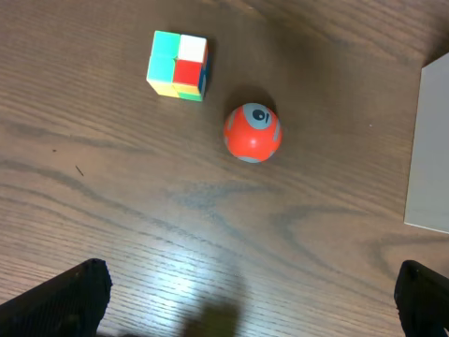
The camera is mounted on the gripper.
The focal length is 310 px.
What's the depth to the colourful cube? Report lengths in inches. Answer in a sentence. -> The colourful cube sits about 11.3 in away.
What horizontal-and-vertical displacement aligns the gripper with the colourful cube? Report lengths in inches. Answer in a sentence. -> Move 2.5 in to the left and 1.4 in up.
